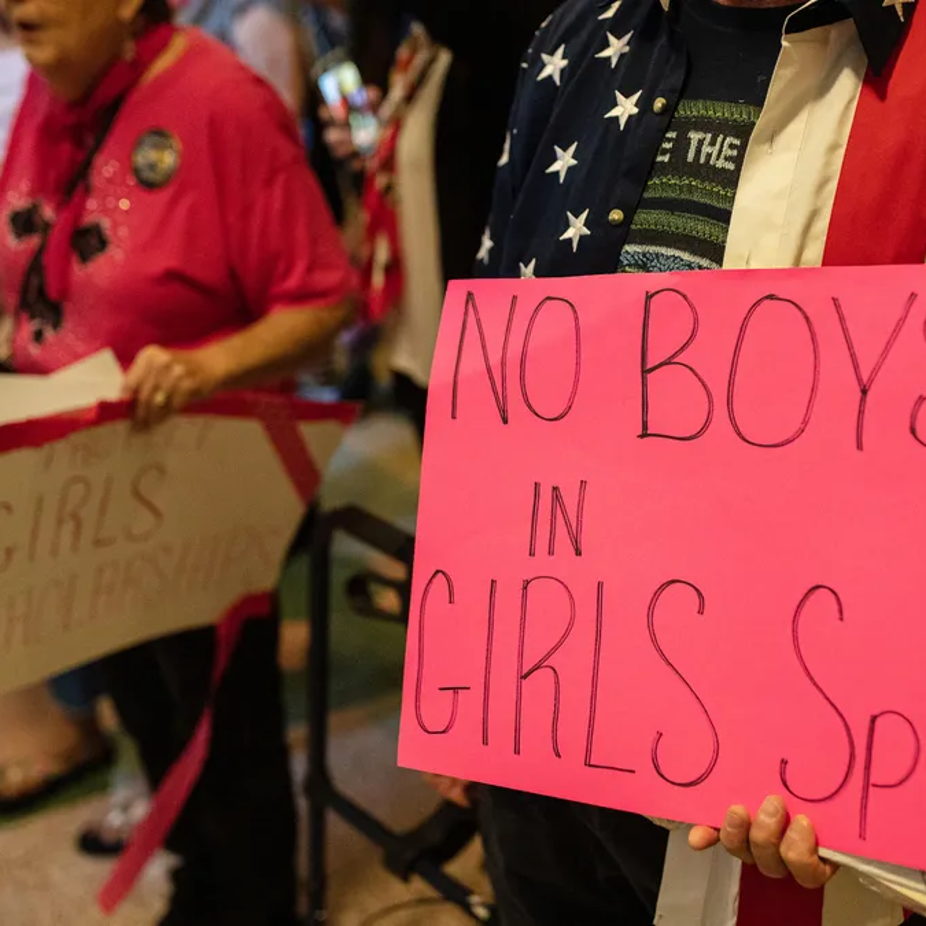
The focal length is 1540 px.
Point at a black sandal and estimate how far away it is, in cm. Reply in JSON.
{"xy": [52, 785], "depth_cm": 246.5}
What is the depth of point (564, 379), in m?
1.162
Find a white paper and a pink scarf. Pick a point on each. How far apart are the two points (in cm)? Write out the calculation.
White paper: at (54, 391), depth ≈ 166.9 cm
Pink scarf: at (80, 147), depth ≈ 176.2 cm
Offset in the image plane ≈ 28.3 cm
Depth offset = 176.2 - 166.9 = 9.3 cm
Distance = sqrt(offset in the image plane^2 + depth offset^2) = sqrt(28.3^2 + 9.3^2) = 29.8 cm
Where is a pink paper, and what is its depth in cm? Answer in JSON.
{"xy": [834, 557], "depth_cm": 108.4}
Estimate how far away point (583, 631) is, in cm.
115.7
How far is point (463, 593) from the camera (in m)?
1.192
